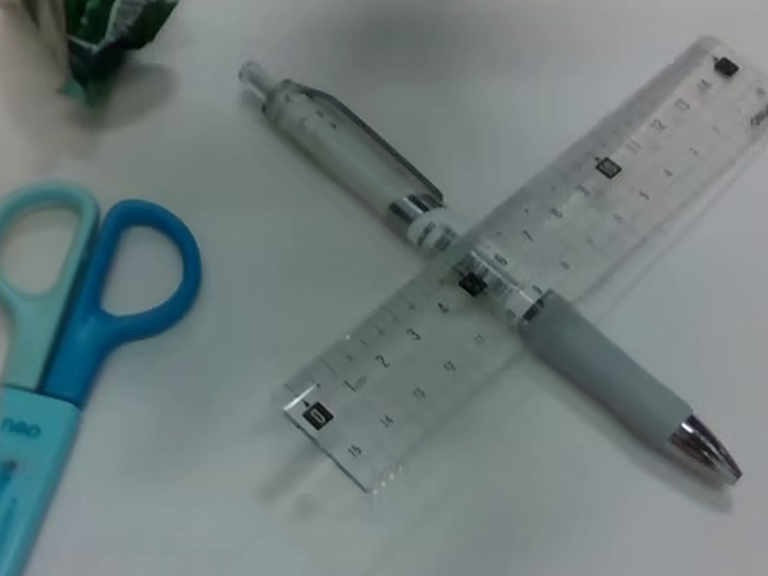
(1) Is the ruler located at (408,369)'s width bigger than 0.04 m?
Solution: No.
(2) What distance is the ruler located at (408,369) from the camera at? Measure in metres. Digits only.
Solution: 0.252
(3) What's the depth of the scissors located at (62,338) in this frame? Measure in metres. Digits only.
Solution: 0.265
